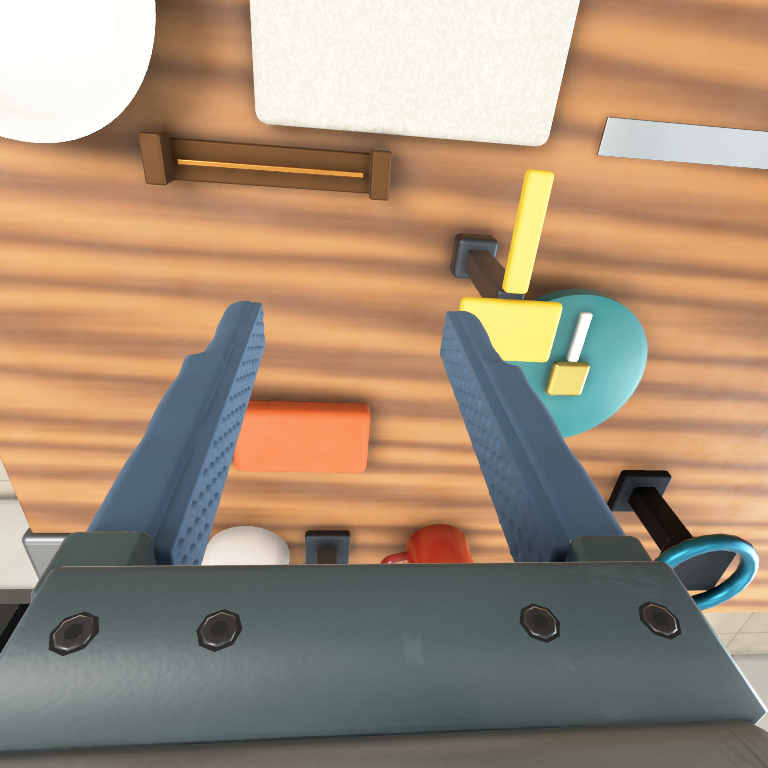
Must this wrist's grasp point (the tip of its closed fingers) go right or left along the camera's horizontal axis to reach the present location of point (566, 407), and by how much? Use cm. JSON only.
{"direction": "right", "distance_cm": 19.1}

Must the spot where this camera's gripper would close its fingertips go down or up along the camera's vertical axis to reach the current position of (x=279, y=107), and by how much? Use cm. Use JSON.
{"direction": "up", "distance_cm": 17.7}

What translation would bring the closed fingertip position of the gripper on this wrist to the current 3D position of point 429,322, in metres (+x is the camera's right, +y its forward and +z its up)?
(0.054, 0.299, 0.040)

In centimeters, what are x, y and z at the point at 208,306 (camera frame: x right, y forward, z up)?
(-16.0, 44.2, 7.1)

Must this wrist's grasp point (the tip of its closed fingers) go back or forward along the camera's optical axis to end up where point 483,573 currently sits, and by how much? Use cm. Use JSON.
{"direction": "back", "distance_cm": 10.4}

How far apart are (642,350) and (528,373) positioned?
4.23 inches

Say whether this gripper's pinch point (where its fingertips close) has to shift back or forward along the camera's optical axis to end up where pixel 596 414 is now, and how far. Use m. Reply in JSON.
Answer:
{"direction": "forward", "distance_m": 0.321}

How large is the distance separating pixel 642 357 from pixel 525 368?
0.112 meters

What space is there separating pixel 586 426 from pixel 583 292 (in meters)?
0.145

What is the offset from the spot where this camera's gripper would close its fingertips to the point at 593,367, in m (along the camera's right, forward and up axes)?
(0.208, 0.291, -0.003)

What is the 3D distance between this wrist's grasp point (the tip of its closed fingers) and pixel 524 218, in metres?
0.179

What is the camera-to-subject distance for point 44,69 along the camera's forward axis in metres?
0.337

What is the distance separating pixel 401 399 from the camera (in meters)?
0.510

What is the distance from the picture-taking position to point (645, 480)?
58.1 cm

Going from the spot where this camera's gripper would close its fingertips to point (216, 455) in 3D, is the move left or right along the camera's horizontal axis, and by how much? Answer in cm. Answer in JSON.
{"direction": "left", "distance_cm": 2.5}

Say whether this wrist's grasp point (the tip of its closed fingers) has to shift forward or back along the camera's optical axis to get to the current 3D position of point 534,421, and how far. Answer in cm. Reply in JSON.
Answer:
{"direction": "back", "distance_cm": 5.6}

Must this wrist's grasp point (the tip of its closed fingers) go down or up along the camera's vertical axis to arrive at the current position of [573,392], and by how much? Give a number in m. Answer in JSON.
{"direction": "down", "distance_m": 0.027}

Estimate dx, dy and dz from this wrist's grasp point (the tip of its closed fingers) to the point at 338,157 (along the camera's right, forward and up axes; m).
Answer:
(-0.025, 0.211, 0.157)

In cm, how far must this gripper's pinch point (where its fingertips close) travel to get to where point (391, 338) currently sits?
30.6

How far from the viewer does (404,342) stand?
1.559 feet
